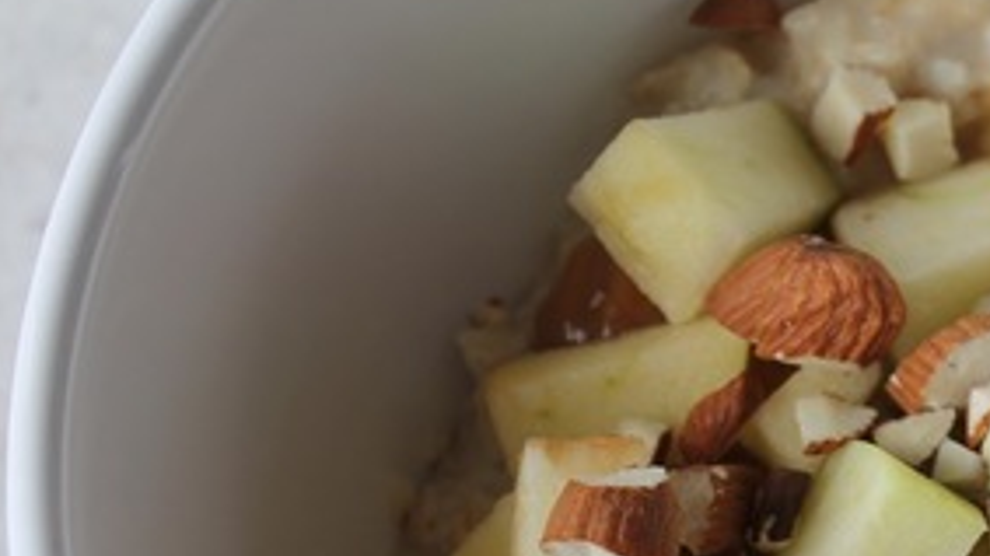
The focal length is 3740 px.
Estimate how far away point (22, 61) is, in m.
0.33
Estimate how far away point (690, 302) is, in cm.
29.7
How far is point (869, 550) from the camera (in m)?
0.28
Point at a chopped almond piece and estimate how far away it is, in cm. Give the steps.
Pixel: (809, 302)
Edges: (708, 291), (907, 312)
Size in the image = √((907 − 708)² + (312 − 291)²) = 200 px
Actual size ≈ 1.5 cm
Depth = focal length × actual size / size in the image = 3740 × 1.5 / 200 = 28.1 cm
